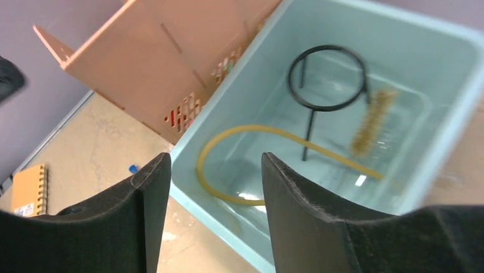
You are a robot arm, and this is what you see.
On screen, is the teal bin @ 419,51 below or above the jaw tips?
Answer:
Above
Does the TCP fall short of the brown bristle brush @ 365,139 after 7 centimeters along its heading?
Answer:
Yes
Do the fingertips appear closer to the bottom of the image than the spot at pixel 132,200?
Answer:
No
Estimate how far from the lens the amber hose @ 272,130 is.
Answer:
Approximately 40.1 centimeters
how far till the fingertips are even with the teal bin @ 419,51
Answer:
Approximately 16.7 centimeters
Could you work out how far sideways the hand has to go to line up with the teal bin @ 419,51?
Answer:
Right 21.7 centimeters
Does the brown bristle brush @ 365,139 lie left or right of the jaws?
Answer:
Right
